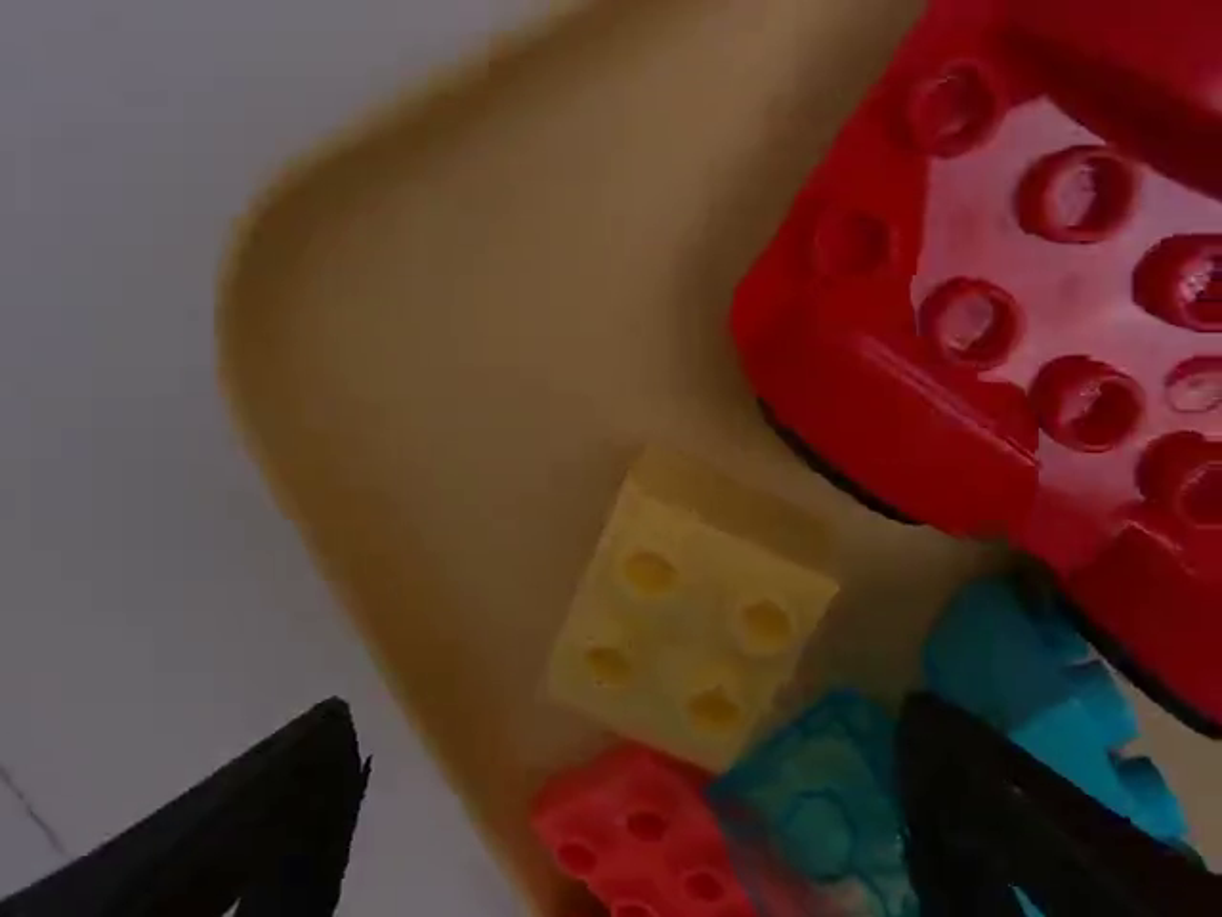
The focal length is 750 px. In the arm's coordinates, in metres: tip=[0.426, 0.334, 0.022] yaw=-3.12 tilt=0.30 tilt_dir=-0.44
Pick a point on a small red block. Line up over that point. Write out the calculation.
Small red block: pixel (638, 831)
Spot straight below the gripper: (664, 655)
Gap right in the image: about -0.006 m
Gap up in the image: about -0.042 m
Image right, in the arm's axes = (cos(yaw), sin(yaw)) = (cos(-3.12), sin(-3.12)) = (-1.000, -0.022)
Image up, in the arm's axes = (-sin(yaw), cos(yaw)) = (0.022, -1.000)
Move = gap right * image right + gap up * image up = -0.006 * (-1.000, -0.022) + (-0.042) * (0.022, -1.000) = (0.005, 0.042) m
Target = tip + move = (0.426, 0.334) + (0.005, 0.042) = (0.431, 0.376) m
Length of the move = sqrt(0.005^2 + 0.042^2) = 0.042 m
Lined up before moving (within 0.02 m)? 0.042 >= 0.02, so no
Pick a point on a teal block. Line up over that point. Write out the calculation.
Teal block: pixel (820, 801)
Spot straight below the gripper: (664, 655)
Gap right in the image: about 0.024 m
Gap up in the image: about -0.029 m
Image right, in the arm's axes = (cos(yaw), sin(yaw)) = (cos(-3.12), sin(-3.12)) = (-1.000, -0.022)
Image up, in the arm's axes = (-sin(yaw), cos(yaw)) = (0.022, -1.000)
Move = gap right * image right + gap up * image up = 0.024 * (-1.000, -0.022) + (-0.029) * (0.022, -1.000) = (-0.025, 0.028) m
Target = tip + move = (0.426, 0.334) + (-0.025, 0.028) = (0.401, 0.362) m
Length of the move = sqrt((-0.025)^2 + 0.028^2) = 0.038 m
Lined up before moving (within 0.02 m)? 0.038 >= 0.02, so no
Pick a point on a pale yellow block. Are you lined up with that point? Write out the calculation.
Pale yellow block: pixel (676, 612)
Spot straight below the gripper: (664, 655)
Gap right in the image: about 0.001 m
Gap up in the image: about 0.007 m
Image right, in the arm's axes = (cos(yaw), sin(yaw)) = (cos(-3.12), sin(-3.12)) = (-1.000, -0.022)
Image up, in the arm's axes = (-sin(yaw), cos(yaw)) = (0.022, -1.000)
Move = gap right * image right + gap up * image up = 0.001 * (-1.000, -0.022) + 0.007 * (0.022, -1.000) = (-0.001, -0.007) m
Target = tip + move = (0.426, 0.334) + (-0.001, -0.007) = (0.425, 0.327) m
Length of the move = sqrt((-0.001)^2 + (-0.007)^2) = 0.007 m
Lined up (within 0.02 m)? 0.007 < 0.02, so yes
